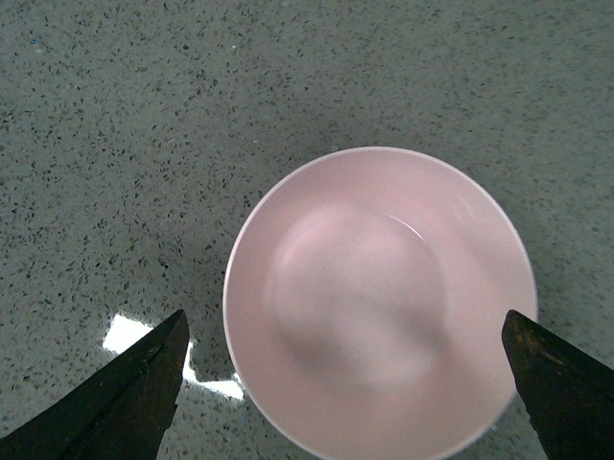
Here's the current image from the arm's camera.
camera depth of the point at [452, 121] (inches): 8
the point at [452, 121]–the point at [348, 272] distance (inches): 4
the point at [543, 273] compared to the point at [403, 181], nearer: point at [403, 181]
camera range to the point at [348, 272] (inches): 7
